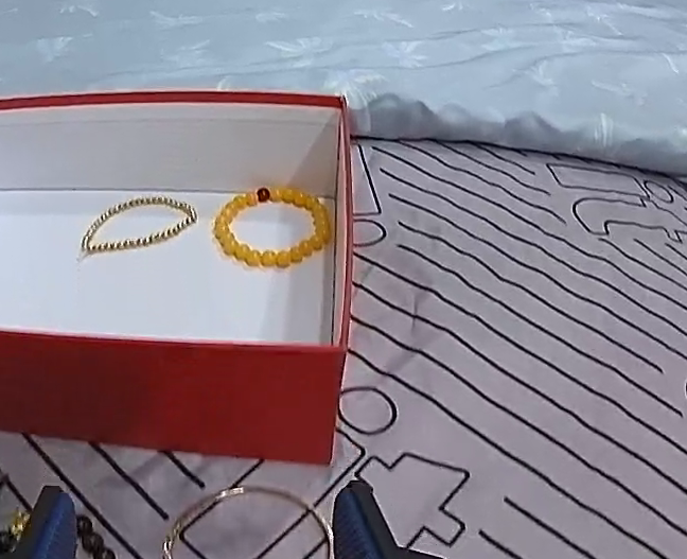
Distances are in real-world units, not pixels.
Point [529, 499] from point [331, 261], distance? 15.6 cm.
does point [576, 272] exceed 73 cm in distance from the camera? No.
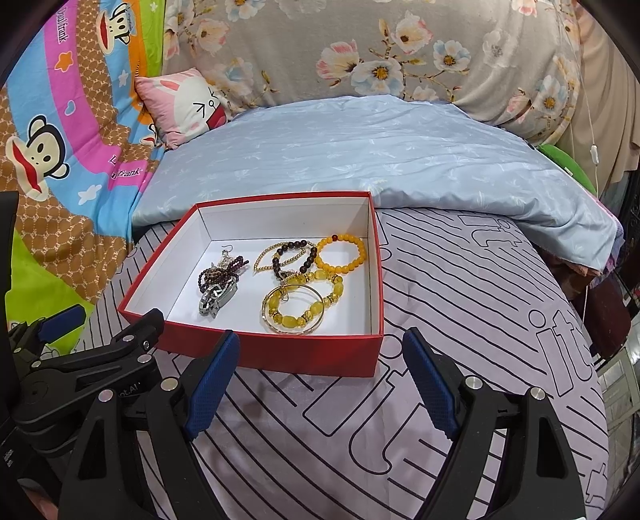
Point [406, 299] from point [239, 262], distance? 18.8 cm.
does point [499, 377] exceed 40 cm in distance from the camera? No.
